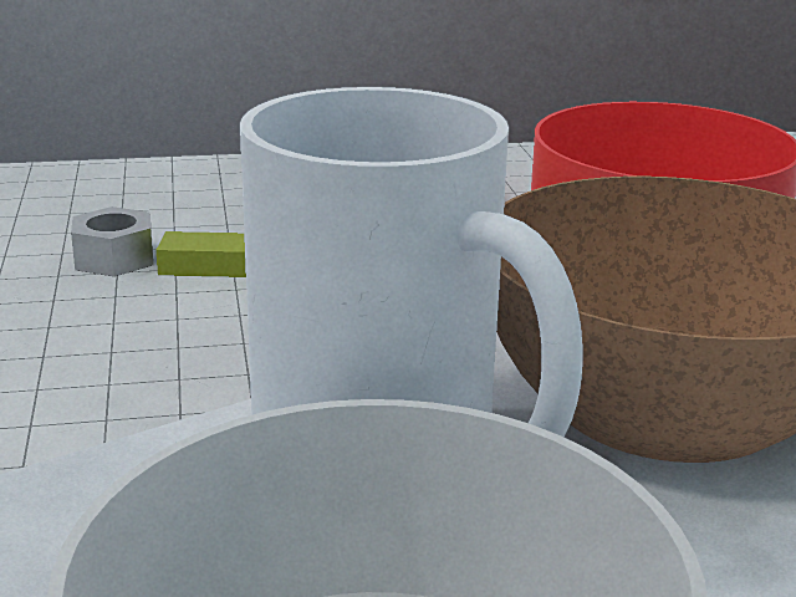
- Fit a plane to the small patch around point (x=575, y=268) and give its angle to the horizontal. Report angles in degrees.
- 62 degrees
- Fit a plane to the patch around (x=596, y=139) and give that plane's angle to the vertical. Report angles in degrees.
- 0 degrees
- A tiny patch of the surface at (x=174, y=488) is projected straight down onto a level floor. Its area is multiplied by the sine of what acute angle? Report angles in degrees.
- 5 degrees
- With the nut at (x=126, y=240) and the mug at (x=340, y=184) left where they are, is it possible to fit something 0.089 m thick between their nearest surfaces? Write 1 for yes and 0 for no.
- 1
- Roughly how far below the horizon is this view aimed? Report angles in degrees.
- 25 degrees
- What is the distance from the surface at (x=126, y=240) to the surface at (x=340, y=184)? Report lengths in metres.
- 0.219 m
